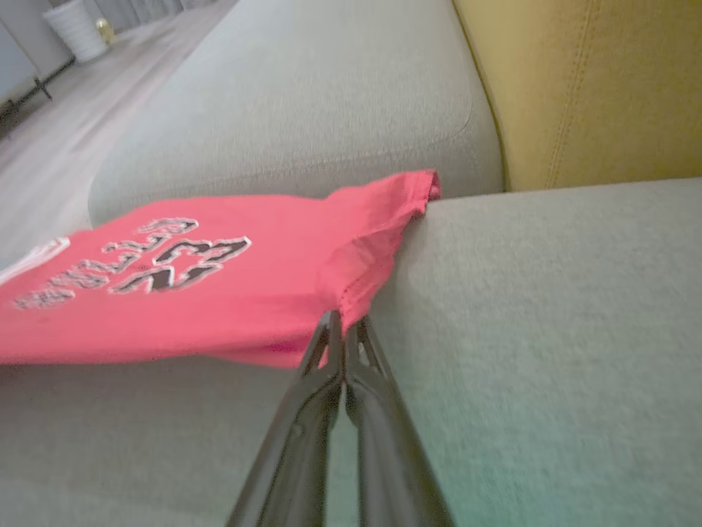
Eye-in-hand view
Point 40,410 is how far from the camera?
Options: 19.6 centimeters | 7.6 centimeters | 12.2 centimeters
19.6 centimeters
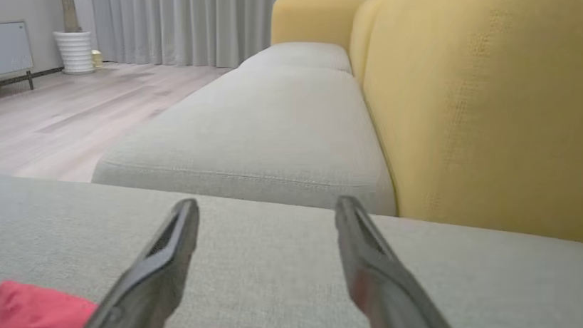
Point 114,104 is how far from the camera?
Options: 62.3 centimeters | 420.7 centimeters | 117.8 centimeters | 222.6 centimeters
222.6 centimeters
